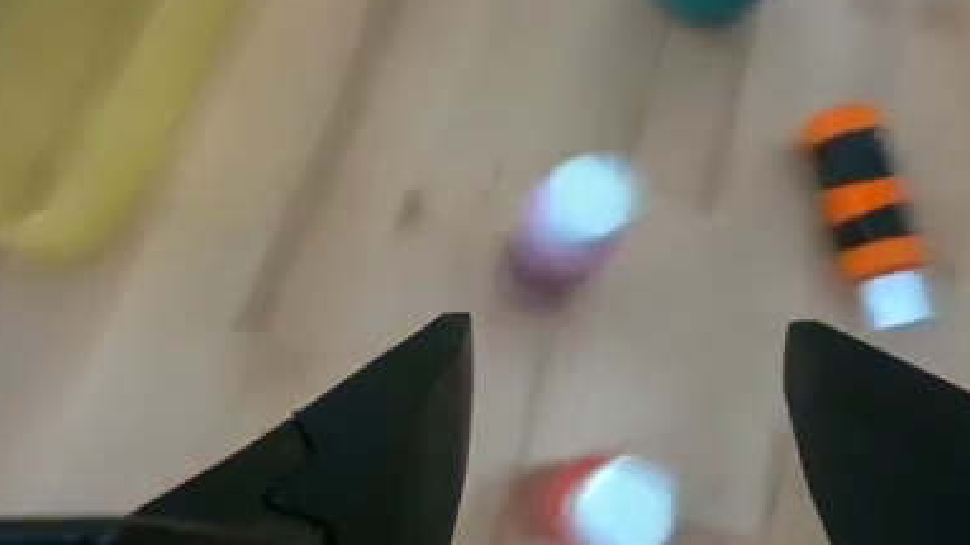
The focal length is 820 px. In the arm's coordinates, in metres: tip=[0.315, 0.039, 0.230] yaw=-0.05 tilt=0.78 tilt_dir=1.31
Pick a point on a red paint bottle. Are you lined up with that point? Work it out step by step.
Red paint bottle: at (601, 508)
Spot straight below the gripper: (468, 491)
Offset right in the picture ≈ 0.027 m
Offset up in the picture ≈ -0.012 m
Picture right, in the arm's axes = (cos(yaw), sin(yaw)) = (cos(-0.05), sin(-0.05)) = (0.999, -0.050)
Picture up, in the arm's axes = (-sin(yaw), cos(yaw)) = (0.050, 0.999)
Move = offset right * picture right + offset up * picture up = 0.027 * (0.999, -0.050) + (-0.012) * (0.050, 0.999) = (0.026, -0.013) m
New position = tip + move = (0.315, 0.039) + (0.026, -0.013) = (0.341, 0.026) m
Distance to move = sqrt(0.026^2 + (-0.013)^2) = 0.029 m
Lined up (within 0.02 m)? 0.029 >= 0.02, so no
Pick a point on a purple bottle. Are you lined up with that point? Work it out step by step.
Purple bottle: at (571, 219)
Spot straight below the gripper: (468, 491)
Offset right in the picture ≈ 0.018 m
Offset up in the picture ≈ 0.069 m
Picture right, in the arm's axes = (cos(yaw), sin(yaw)) = (cos(-0.05), sin(-0.05)) = (0.999, -0.050)
Picture up, in the arm's axes = (-sin(yaw), cos(yaw)) = (0.050, 0.999)
Move = offset right * picture right + offset up * picture up = 0.018 * (0.999, -0.050) + 0.069 * (0.050, 0.999) = (0.021, 0.068) m
New position = tip + move = (0.315, 0.039) + (0.021, 0.068) = (0.336, 0.107) m
Distance to move = sqrt(0.021^2 + 0.068^2) = 0.071 m
Lined up (within 0.02 m)? 0.071 >= 0.02, so no
